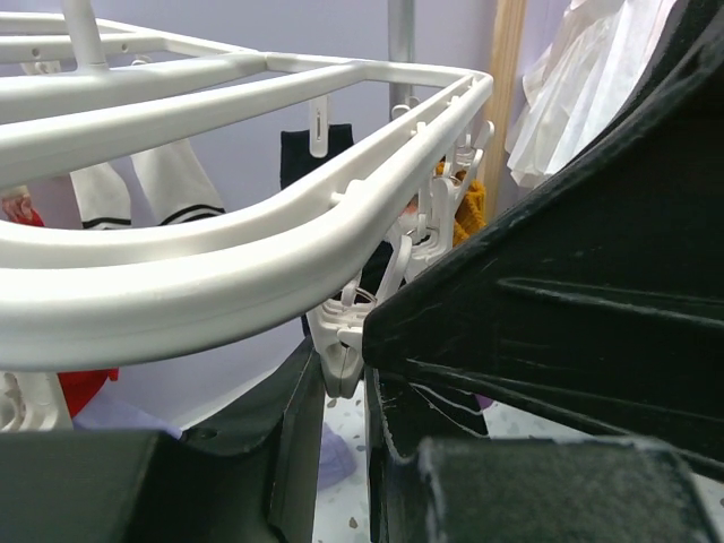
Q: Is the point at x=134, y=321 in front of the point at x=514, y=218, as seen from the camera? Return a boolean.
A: true
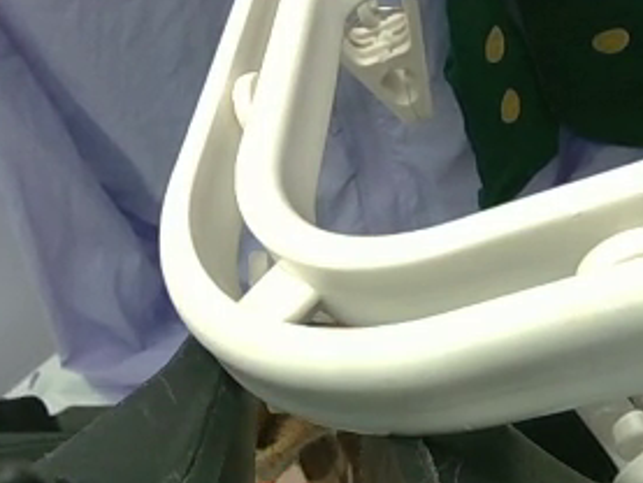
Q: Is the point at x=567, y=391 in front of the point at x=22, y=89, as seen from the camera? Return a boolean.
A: true
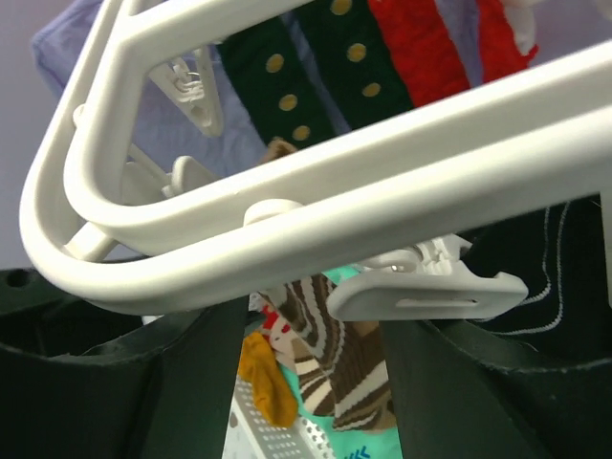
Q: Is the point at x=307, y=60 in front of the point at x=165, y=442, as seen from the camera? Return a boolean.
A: false
